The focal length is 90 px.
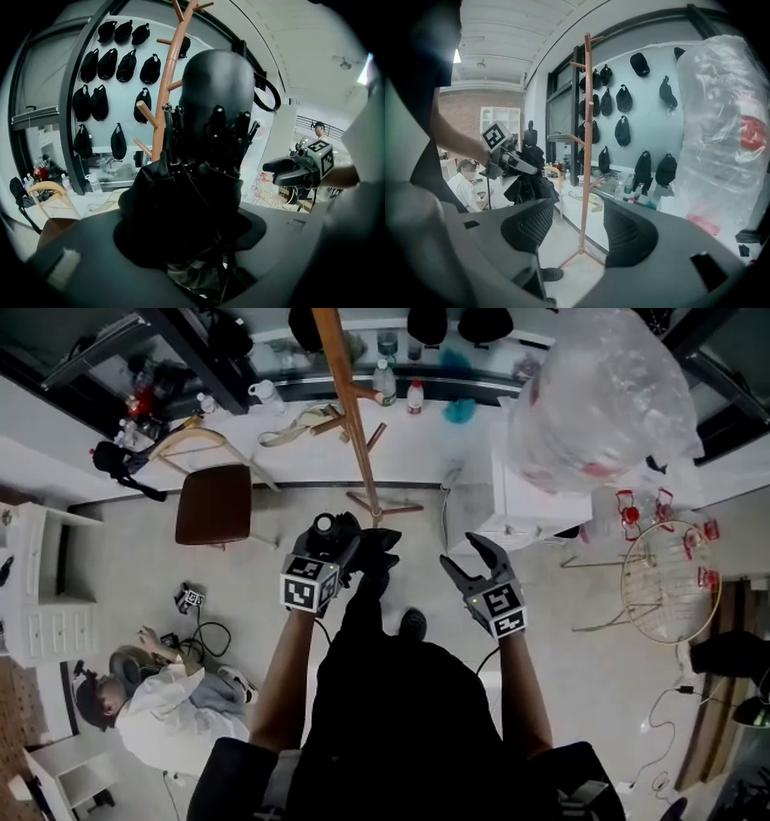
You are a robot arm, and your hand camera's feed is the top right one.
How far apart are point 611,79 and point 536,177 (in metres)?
1.147

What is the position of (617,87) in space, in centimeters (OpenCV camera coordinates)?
(40.1, -67.4, 77.1)

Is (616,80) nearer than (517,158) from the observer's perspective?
No

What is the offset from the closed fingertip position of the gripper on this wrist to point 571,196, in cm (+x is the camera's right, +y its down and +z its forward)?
(-7.8, 46.0, 93.0)

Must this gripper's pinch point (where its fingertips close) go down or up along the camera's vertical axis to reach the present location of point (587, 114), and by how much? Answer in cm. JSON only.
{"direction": "up", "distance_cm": 22.2}

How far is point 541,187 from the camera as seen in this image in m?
0.230

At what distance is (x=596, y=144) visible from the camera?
104.9 cm

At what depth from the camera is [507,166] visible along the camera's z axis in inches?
9.58

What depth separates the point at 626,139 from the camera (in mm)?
748

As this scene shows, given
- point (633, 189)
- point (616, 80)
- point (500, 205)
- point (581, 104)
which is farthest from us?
point (500, 205)

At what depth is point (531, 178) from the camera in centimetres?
24.6

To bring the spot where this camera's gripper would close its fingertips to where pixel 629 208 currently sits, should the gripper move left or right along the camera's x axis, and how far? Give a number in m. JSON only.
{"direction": "right", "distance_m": 0.051}

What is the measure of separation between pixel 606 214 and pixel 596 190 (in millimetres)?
1107

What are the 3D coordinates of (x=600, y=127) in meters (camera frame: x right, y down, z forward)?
(0.258, -0.293, 0.985)

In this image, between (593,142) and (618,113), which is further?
(593,142)

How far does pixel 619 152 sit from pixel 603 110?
1.512ft

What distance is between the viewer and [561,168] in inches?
71.03

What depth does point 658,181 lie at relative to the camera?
22.72 inches

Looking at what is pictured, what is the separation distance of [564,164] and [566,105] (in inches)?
43.52

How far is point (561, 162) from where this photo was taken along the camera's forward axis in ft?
6.063

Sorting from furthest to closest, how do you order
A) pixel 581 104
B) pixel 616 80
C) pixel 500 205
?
pixel 500 205 > pixel 581 104 > pixel 616 80

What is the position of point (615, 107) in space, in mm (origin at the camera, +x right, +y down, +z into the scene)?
(375, -474, 832)

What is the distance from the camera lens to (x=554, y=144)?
6.482 ft

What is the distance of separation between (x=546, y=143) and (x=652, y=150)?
5.962ft

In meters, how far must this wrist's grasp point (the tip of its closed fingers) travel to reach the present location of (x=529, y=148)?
0.216

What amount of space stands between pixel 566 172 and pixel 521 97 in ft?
8.860

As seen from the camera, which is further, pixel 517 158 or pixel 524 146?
pixel 524 146
